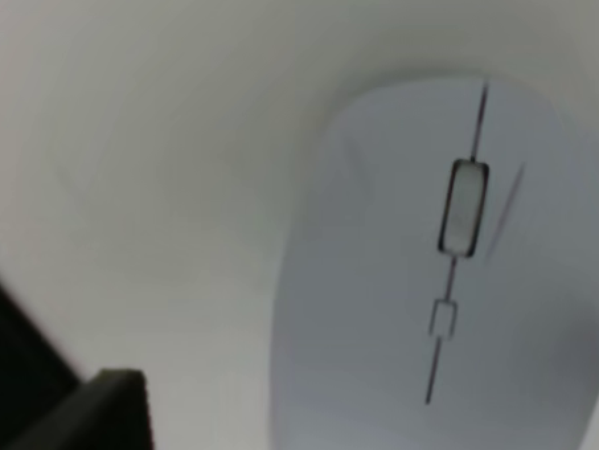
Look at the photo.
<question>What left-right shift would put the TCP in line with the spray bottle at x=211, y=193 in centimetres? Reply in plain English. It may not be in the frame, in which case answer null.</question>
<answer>null</answer>
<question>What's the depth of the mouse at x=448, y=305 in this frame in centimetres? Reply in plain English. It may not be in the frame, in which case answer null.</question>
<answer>Looks like 15.8 centimeters.</answer>
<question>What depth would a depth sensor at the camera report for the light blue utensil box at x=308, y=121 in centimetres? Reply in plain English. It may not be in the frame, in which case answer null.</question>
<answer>null</answer>
